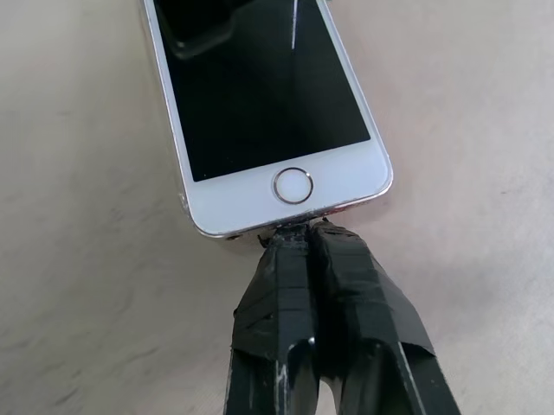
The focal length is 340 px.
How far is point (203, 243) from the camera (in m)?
0.098
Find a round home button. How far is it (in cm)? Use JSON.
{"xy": [293, 184], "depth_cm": 9.5}
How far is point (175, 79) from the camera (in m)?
0.105
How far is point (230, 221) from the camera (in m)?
0.093
